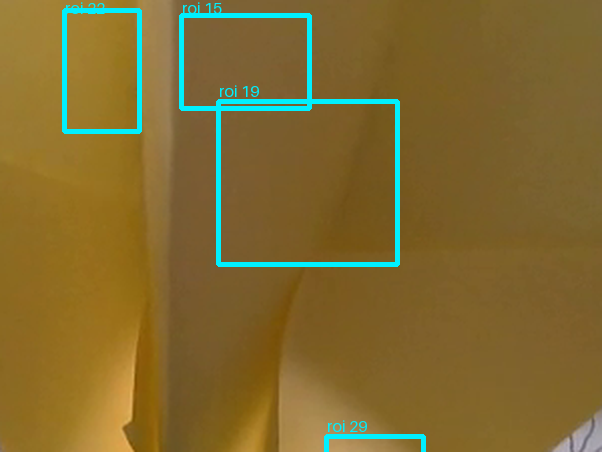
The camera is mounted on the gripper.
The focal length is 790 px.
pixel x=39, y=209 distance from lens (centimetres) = 10
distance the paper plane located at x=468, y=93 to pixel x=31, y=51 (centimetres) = 6
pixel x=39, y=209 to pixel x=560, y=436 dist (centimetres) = 8
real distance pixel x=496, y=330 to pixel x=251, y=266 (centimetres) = 3
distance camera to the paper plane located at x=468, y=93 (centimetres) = 11
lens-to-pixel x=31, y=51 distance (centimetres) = 10
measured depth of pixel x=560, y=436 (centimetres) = 11
